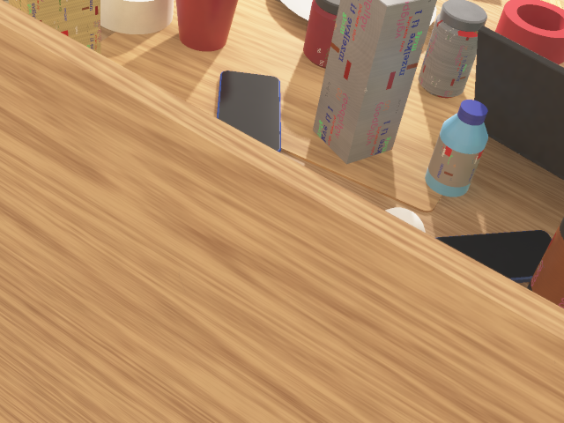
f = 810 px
[request] Say how much deeper the jar seen at (451, 48) sits than the bottle seen at (458, 150).
[reply] 14.0 cm
[request] farther from camera: the spot at (513, 270) or the phone seen at (251, 106)?
[reply] The phone seen at (251, 106)
[request] Ranking the spot at (562, 75) and the spot at (464, 51) by distance from the camera, which comes out farther?
[reply] The spot at (464, 51)
[request] How distant is the phone seen at (251, 106) from the jar seen at (451, 48)?
[reply] 26.6 cm
